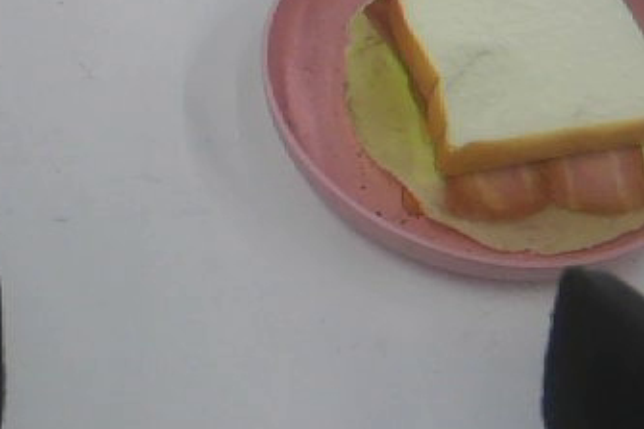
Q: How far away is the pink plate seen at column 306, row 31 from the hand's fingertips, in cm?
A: Something like 35.7 cm.
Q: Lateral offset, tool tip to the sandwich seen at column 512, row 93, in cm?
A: 10.2 cm to the right, roughly.
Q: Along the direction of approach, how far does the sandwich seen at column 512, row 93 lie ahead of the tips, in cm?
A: Still 26.7 cm.
